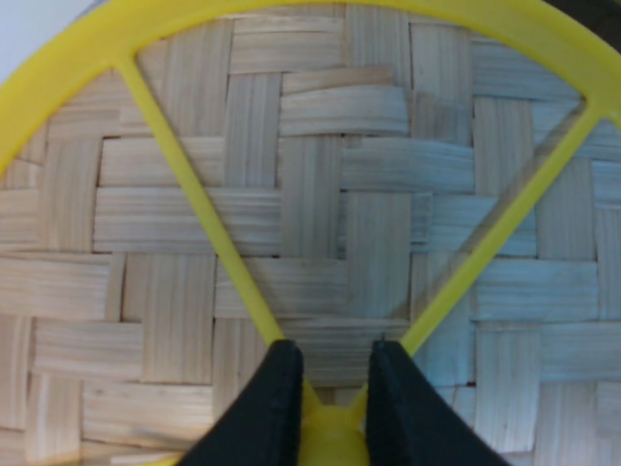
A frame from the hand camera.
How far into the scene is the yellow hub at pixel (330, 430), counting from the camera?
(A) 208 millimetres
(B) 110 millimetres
B
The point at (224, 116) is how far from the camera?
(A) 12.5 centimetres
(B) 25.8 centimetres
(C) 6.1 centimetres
A
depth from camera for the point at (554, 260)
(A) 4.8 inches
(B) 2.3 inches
A
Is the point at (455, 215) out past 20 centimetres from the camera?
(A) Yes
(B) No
B
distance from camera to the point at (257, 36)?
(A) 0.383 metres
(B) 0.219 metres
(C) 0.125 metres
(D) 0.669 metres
C
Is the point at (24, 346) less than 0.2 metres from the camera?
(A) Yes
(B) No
A
